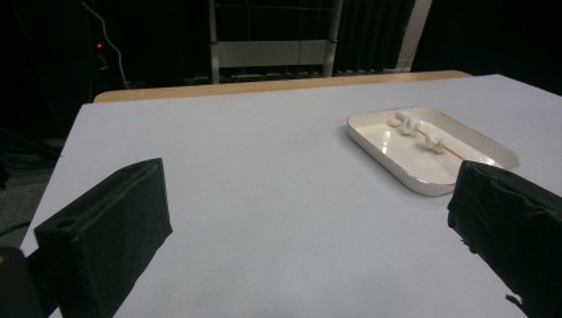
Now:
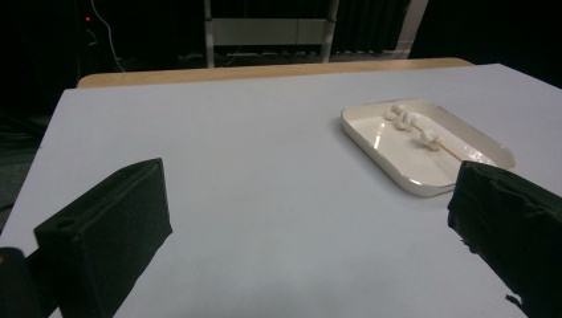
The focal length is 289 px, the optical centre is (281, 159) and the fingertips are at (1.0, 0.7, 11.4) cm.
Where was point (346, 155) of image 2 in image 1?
[353, 159]
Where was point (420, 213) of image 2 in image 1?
[428, 212]
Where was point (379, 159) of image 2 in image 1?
[386, 162]
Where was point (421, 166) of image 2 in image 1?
[428, 168]
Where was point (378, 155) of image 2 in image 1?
[385, 158]
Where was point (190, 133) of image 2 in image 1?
[200, 141]
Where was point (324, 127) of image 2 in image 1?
[330, 134]
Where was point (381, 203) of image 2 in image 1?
[389, 202]
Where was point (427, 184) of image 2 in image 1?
[435, 183]
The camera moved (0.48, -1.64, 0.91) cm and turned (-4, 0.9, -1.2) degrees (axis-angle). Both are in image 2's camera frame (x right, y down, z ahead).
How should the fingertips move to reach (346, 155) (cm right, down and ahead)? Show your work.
Same point in image 1: (353, 159)
Lens distortion: small
Corrected for the turn = (353, 159) rotated by (4, -0.9, 1.2) degrees = (349, 140)
Parallax in y = 140 - 155 = -15 px
Pixels from centre = 140 - 159 = -19 px
Depth = (focal length * move down - pixels from centre * move ahead) / parallax = (289 * (-1.64) - (-19) * 0.91) / (-15) = (-473.96 - (-17.29)) / (-15) = -456.67 / (-15) = 30.4 cm
Right of the camera = (x - centre x) * depth / focal length = (346 - 281) * 30.4 / 289 = 6.8 cm
Down from the camera = (y - centre y) * depth / focal length = (155 - 159) * 30.4 / 289 = -0.4 cm
Offset = (right, down, depth) - fingertips = (6.8, -0.4, 30.4) - (1.0, 0.7, 11.4) = (5.8, -1.1, 19.0) cm
If I closed now, would that point be between the fingertips? no
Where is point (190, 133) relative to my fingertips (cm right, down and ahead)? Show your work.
Same point in image 1: (200, 141)
Lens distortion: small
Corrected for the turn = (200, 141) rotated by (4, -0.9, 1.2) degrees = (195, 119)
Parallax in y = 119 - 133 = -14 px
Pixels from centre = 119 - 159 = -40 px
Depth = (focal length * move down - pixels from centre * move ahead) / parallax = (289 * (-1.64) - (-40) * 0.91) / (-14) = (-473.96 - (-36.4)) / (-14) = -437.56 / (-14) = 31.3 cm
Right of the camera = (x - centre x) * depth / focal length = (190 - 281) * 31.3 / 289 = -9.9 cm
Down from the camera = (y - centre y) * depth / focal length = (133 - 159) * 31.3 / 289 = -2.8 cm
Offset = (right, down, depth) - fingertips = (-9.9, -2.8, 31.3) - (1.0, 0.7, 11.4) = (-10.9, -3.5, 19.9) cm
If I closed now, would that point be between the fingertips? no
